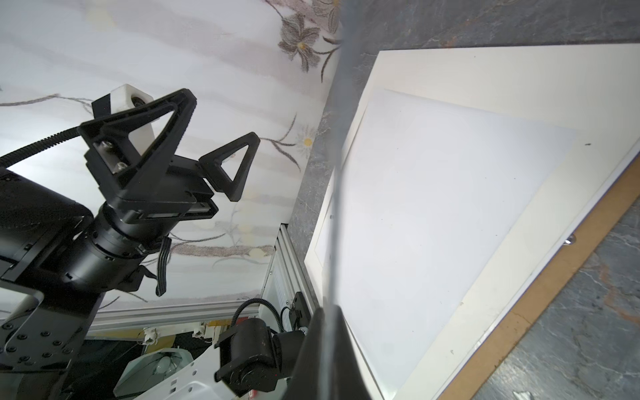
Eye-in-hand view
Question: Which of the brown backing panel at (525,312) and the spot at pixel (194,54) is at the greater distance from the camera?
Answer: The spot at pixel (194,54)

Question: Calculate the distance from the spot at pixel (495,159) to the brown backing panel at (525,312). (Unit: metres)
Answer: Approximately 0.113 metres

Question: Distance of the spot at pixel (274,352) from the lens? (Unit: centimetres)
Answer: Approximately 36.5 centimetres

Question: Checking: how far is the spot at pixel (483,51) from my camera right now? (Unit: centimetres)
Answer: Approximately 21.7 centimetres

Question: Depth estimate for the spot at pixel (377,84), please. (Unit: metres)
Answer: Approximately 0.354 metres

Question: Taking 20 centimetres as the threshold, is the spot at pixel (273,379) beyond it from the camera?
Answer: Yes

